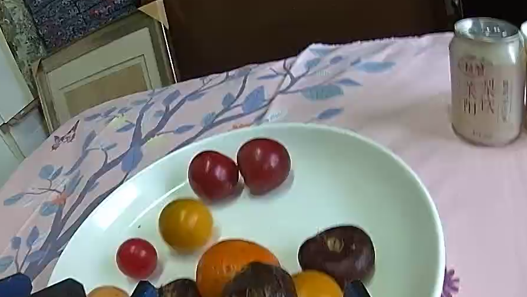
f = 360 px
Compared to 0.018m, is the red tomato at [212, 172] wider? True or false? True.
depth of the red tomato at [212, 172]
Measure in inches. About 10.7in from the camera.
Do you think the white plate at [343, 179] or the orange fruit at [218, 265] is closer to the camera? The closer one is the orange fruit.
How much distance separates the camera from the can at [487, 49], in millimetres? It's 203mm away.
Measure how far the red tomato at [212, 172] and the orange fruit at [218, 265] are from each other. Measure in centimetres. The distance is about 10.4cm.
